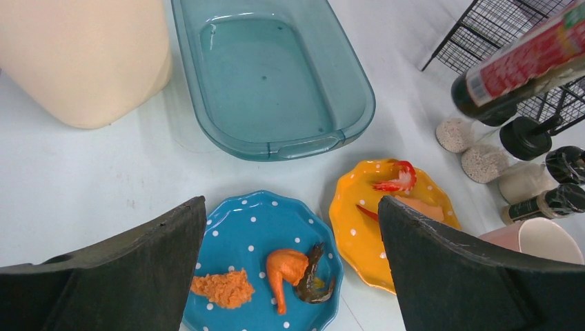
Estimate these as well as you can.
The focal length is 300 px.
How much do the fingers need to go left or right to get in line with the orange plate near [356, 229]?
Answer:
Roughly 8.7 cm to the right for the orange plate near [356, 229].
Under 11 cm from my fingertips to the blue plate near [261, 222]? Yes or no?
Answer:
no
After a 30 cm push forward along its pointing axis, is the end effector still shy of the orange plate near [356, 229]? Yes or no?
Answer:
no
